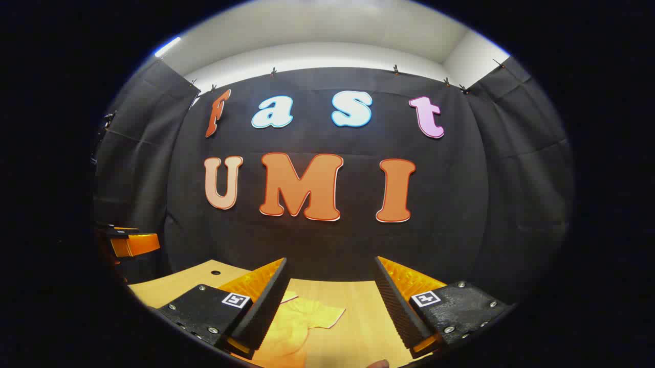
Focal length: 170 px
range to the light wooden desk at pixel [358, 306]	0.45 meters
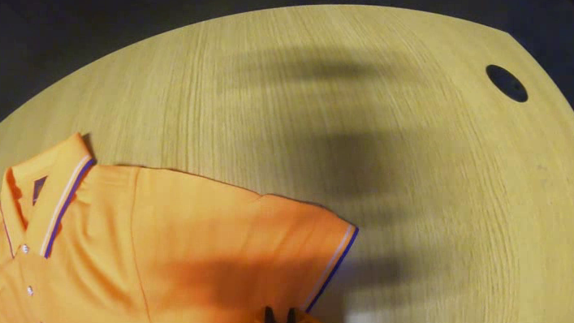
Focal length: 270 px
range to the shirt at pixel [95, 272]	0.13 meters
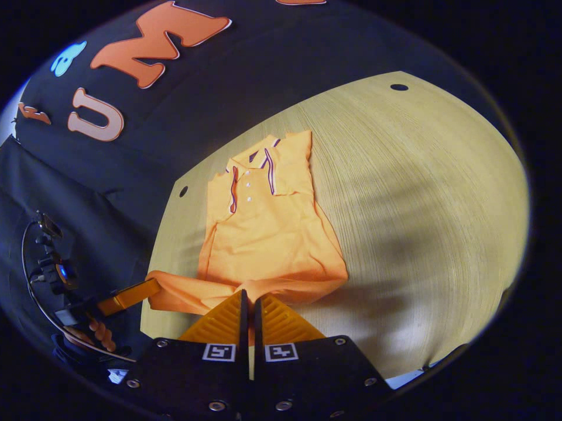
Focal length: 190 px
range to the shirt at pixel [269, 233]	0.31 meters
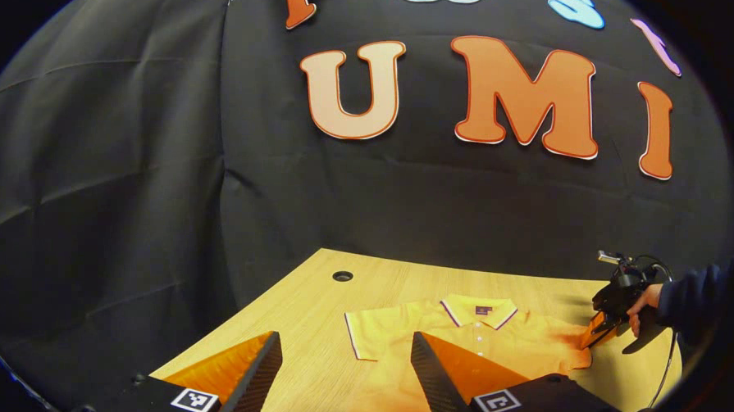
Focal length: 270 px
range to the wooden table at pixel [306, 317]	0.49 meters
